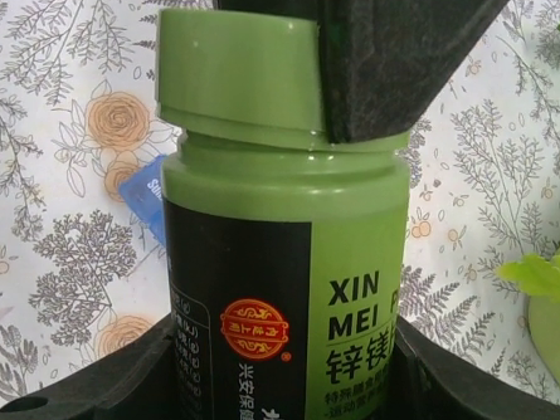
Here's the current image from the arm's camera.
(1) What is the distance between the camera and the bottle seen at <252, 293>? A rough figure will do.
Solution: 3 inches.
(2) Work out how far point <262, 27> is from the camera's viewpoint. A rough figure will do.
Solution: 3 inches.
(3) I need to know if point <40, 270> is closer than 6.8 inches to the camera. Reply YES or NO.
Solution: NO.
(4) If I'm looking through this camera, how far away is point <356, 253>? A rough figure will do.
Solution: 3 inches.
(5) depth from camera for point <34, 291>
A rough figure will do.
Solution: 12 inches.
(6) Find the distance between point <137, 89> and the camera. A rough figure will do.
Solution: 13 inches.
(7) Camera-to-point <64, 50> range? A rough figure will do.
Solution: 13 inches.
